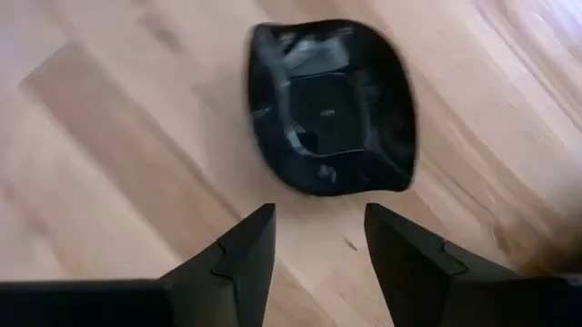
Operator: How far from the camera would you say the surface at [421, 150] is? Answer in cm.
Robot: 18.0 centimeters from the camera.
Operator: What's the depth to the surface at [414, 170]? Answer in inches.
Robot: Its depth is about 6.1 inches.
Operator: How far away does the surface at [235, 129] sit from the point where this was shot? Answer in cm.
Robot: That's 17.5 centimeters.
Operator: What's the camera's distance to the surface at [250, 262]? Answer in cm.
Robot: That's 6.9 centimeters.
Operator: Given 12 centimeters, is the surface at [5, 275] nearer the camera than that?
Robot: Nope.
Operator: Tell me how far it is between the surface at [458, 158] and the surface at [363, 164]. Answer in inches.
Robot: About 2.8 inches, straight-line.
